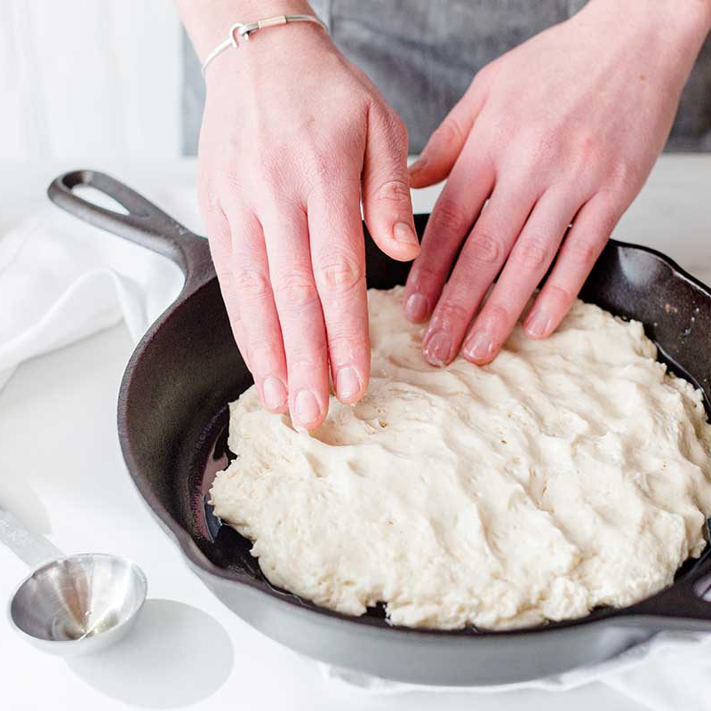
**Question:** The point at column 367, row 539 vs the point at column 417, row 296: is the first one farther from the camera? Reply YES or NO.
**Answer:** NO

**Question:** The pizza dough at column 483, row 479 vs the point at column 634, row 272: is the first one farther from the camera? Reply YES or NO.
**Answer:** NO

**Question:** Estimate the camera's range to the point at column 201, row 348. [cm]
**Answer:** 70.2 centimetres

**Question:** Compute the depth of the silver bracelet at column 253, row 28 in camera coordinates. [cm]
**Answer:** 68.9 centimetres

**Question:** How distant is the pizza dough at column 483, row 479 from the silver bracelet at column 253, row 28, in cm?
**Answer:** 23.5 centimetres

